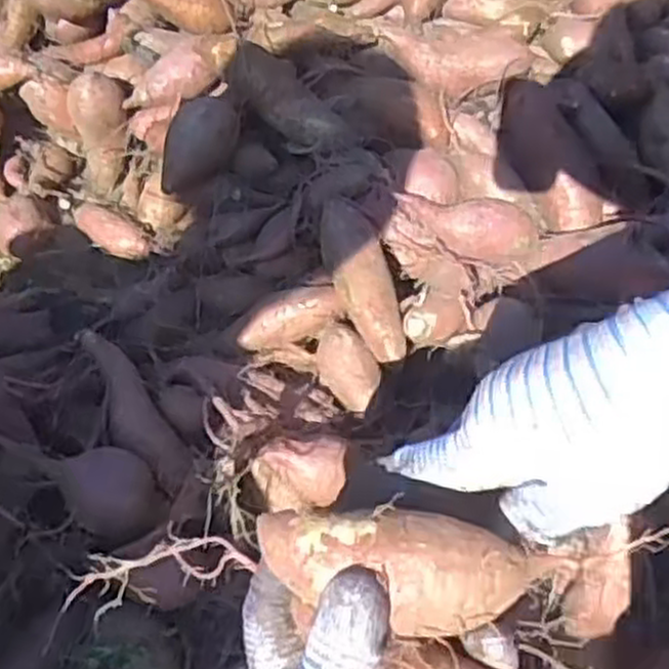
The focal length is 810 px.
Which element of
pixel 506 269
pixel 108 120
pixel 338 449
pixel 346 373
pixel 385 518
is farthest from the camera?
pixel 108 120

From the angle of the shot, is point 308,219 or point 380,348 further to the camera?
point 308,219

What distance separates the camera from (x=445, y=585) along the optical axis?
27.9 centimetres

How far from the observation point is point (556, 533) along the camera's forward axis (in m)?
0.312

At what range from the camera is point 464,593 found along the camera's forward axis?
280mm

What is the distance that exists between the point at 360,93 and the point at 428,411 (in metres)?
0.266

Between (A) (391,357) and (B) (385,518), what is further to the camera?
(A) (391,357)

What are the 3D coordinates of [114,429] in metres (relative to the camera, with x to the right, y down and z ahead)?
(-0.141, 0.059, 0.527)

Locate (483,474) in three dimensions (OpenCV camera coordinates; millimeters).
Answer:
(55, 51, 314)

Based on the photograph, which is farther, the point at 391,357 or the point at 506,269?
the point at 506,269

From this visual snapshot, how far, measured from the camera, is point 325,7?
79.1 centimetres

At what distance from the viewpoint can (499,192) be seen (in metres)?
0.610

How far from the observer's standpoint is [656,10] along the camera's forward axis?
0.816 m

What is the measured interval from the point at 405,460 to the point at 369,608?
8.0 centimetres

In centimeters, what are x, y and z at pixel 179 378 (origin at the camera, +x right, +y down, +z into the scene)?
(-10.6, 2.9, 56.1)

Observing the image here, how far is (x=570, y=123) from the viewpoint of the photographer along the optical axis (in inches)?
25.40

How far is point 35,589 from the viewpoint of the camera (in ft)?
1.662

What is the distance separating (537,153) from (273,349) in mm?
261

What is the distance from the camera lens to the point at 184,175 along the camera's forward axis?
0.619m

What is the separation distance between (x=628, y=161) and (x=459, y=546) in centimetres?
46.2

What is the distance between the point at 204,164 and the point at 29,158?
0.222 metres

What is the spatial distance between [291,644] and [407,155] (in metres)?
0.418

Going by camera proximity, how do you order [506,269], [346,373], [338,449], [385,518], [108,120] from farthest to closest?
[108,120] > [506,269] > [346,373] > [338,449] > [385,518]
